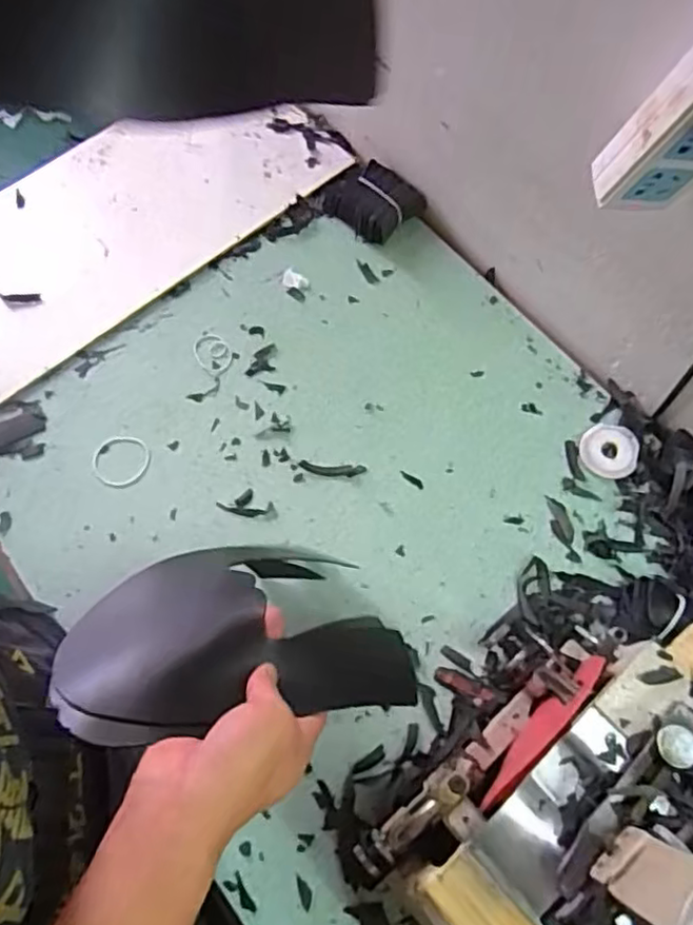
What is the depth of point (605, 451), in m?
0.625
